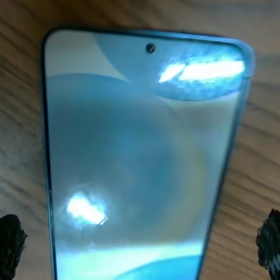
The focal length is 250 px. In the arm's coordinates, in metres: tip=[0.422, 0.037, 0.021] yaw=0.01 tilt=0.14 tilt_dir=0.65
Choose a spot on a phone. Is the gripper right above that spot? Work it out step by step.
Phone: pixel (141, 148)
Going straight down, the gripper lands at: (138, 195)
Offset right in the picture ≈ 0.002 m
Offset up in the picture ≈ 0.024 m
Picture right, in the arm's axes = (cos(yaw), sin(yaw)) = (cos(0.01), sin(0.01)) = (1.000, 0.010)
Picture up, in the arm's axes = (-sin(yaw), cos(yaw)) = (-0.010, 1.000)
Move = offset right × picture right + offset up × picture up = 0.002 × (1.000, 0.010) + 0.024 × (-0.010, 1.000) = (0.002, 0.024) m
New position = tip + move = (0.422, 0.037) + (0.002, 0.024) = (0.424, 0.061) m
Distance to move = √(0.002² + 0.024²) = 0.024 m
Lined up (within 0.02 m)? 0.024 ≥ 0.02, so no
